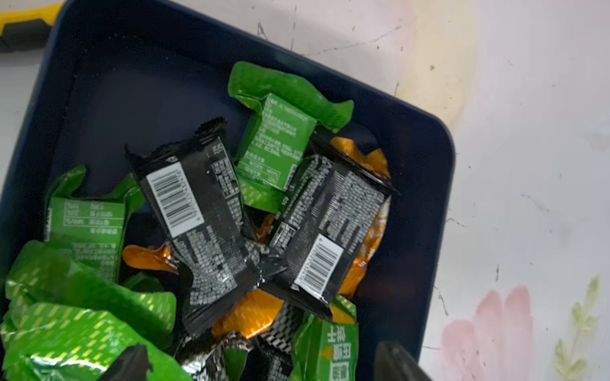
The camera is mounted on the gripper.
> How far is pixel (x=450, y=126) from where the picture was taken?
About 10.4 in
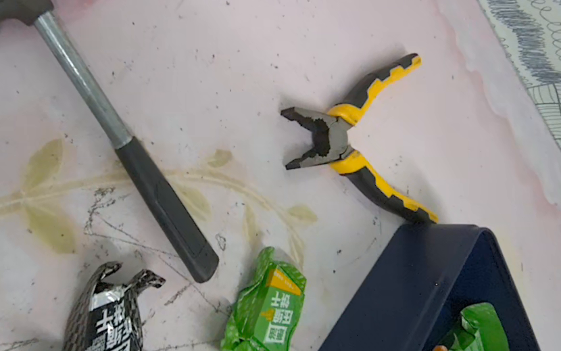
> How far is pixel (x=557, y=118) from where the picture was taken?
About 26.8 in
